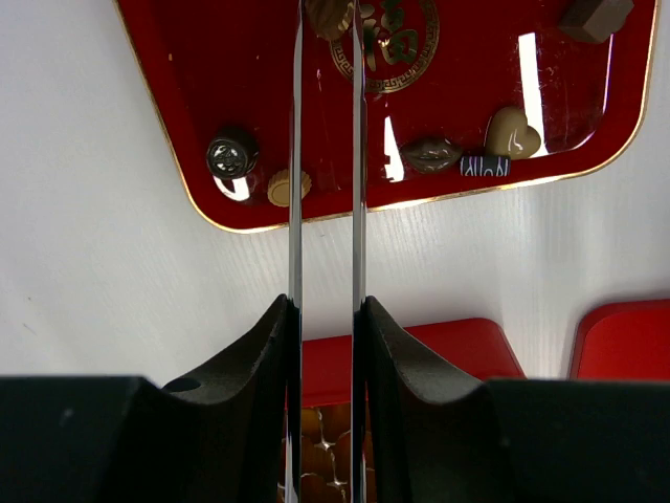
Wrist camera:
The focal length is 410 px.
What is the remaining forward travel for the fingers to reach the dark block?
A) 5.6 centimeters
B) 11.1 centimeters
C) 44.4 centimeters
D) 22.2 centimeters
-> B)
What is the remaining forward travel for the fingers to reach the tan heart?
A) 4.9 centimeters
B) 10.1 centimeters
-> B)
With respect to the gripper, is the tan heart located on the left or on the right?
A) left
B) right
-> B)
distance left right from fingers to the dark block?
A) 11.7 centimeters to the right
B) 11.7 centimeters to the left
-> A)
